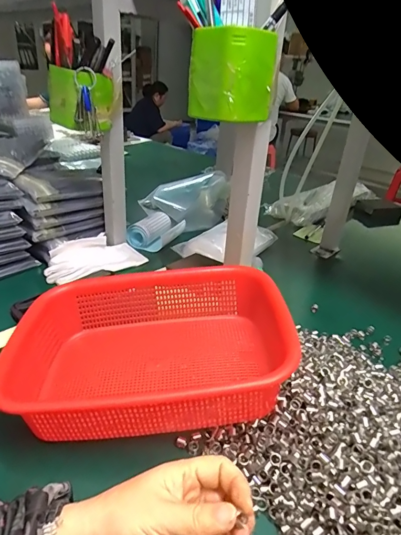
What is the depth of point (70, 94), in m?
0.518
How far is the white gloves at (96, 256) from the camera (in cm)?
66.8
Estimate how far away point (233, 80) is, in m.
0.350
